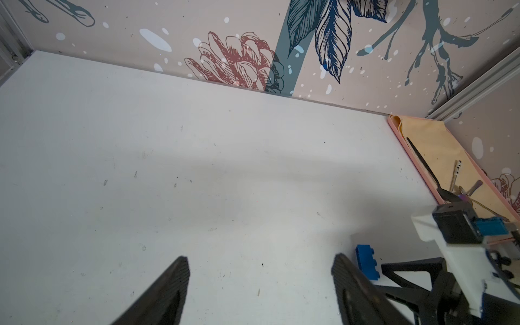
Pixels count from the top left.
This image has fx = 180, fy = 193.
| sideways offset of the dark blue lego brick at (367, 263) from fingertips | 18 centimeters to the right. |
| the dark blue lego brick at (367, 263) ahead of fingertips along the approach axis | 13 centimeters. |
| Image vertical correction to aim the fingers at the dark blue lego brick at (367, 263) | Down. |
